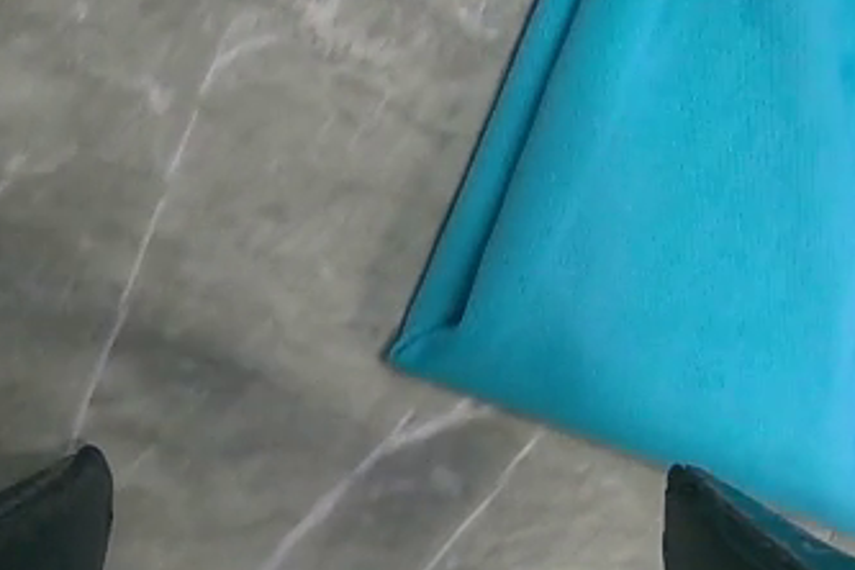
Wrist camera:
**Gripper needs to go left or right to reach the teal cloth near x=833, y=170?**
right

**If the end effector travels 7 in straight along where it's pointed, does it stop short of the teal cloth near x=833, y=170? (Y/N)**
N

